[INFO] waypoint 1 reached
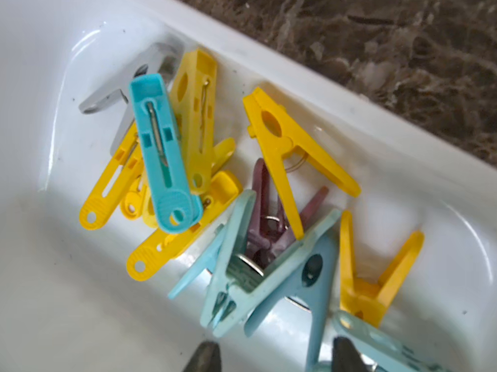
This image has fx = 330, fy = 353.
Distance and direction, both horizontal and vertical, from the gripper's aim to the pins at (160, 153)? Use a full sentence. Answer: Lining up the fingers on the pins at (160, 153) means moving them 4.1 cm left and 4.0 cm up.
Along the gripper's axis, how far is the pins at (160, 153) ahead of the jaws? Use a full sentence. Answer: The axial distance from the jaws to the pins at (160, 153) is 4.5 cm.
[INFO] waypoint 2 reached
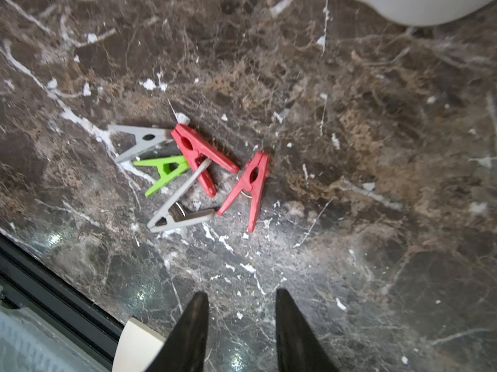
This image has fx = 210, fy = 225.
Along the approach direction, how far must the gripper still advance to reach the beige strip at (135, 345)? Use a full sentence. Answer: The fingertips would draw level with the beige strip at (135, 345) after a forward move of 5.9 cm.
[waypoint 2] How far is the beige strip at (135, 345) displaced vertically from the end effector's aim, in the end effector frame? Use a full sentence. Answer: In the tool frame, the up-or-down offset from the tool line to the beige strip at (135, 345) is 14.6 cm down.
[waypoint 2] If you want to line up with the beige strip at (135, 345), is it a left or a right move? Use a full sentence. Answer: To grasp the beige strip at (135, 345), the jaws have to slide left.
